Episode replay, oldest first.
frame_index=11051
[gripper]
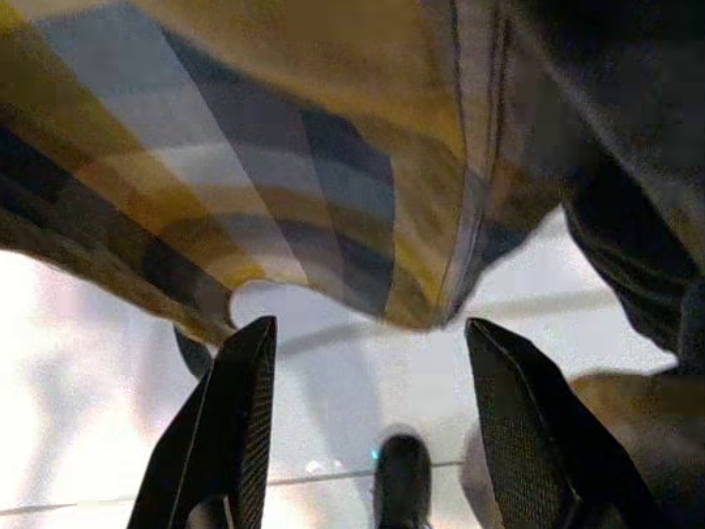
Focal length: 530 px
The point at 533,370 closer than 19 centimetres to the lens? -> Yes.
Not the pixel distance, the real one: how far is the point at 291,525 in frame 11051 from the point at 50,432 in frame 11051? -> Approximately 33.8 centimetres.
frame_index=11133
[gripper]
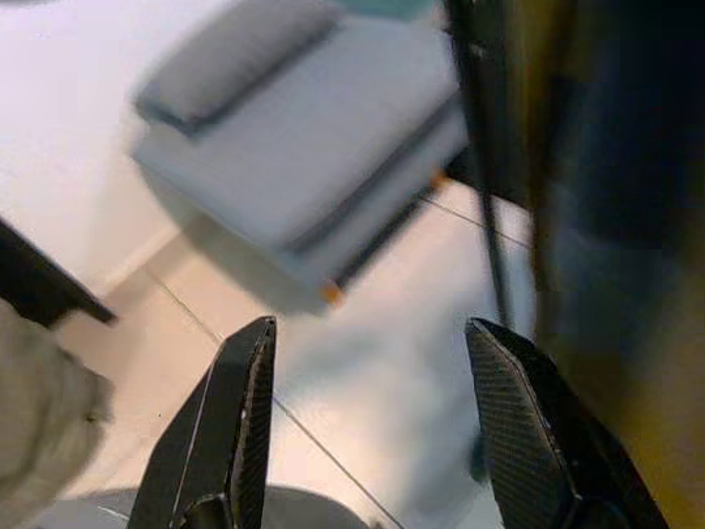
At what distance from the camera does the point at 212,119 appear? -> Approximately 97.8 centimetres.
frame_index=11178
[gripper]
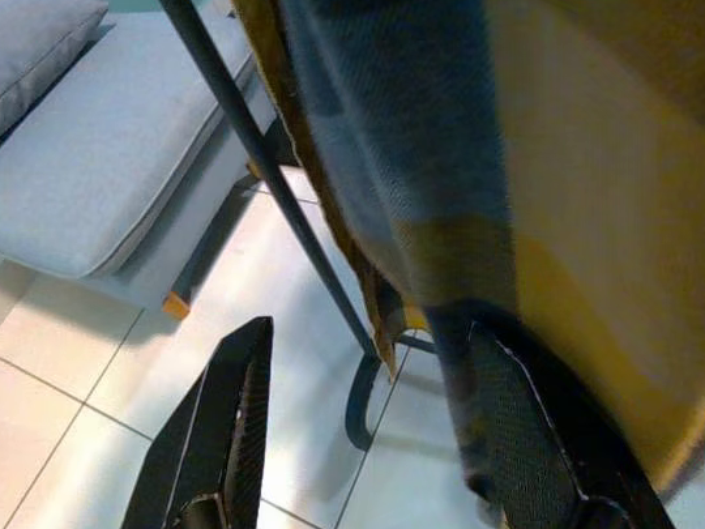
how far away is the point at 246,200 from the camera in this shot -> Approximately 113.8 centimetres.
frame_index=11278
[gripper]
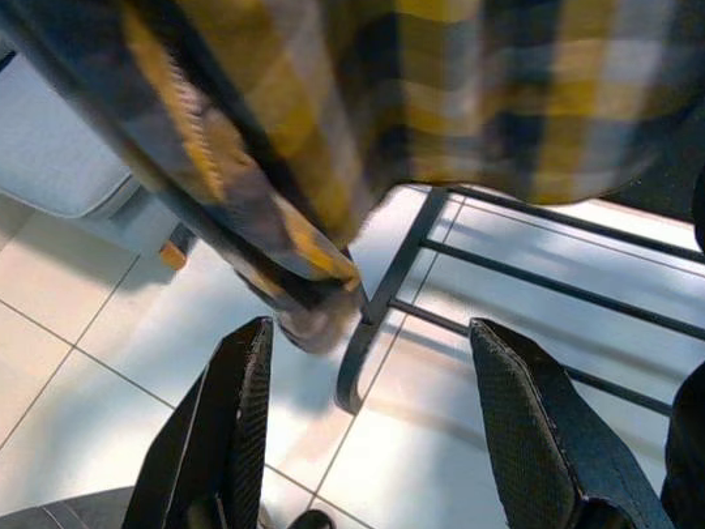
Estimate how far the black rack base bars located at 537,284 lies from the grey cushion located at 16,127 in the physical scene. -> Approximately 81.0 centimetres.
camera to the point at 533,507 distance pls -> Approximately 7.9 centimetres.
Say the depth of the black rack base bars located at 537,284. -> Approximately 81.0 centimetres.
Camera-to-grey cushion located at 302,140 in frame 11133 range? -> Approximately 89.4 centimetres.
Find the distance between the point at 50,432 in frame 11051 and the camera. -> Approximately 67.8 centimetres.
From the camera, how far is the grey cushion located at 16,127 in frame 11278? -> Approximately 76.9 centimetres.
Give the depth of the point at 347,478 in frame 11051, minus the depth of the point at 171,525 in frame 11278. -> 56.5 centimetres.
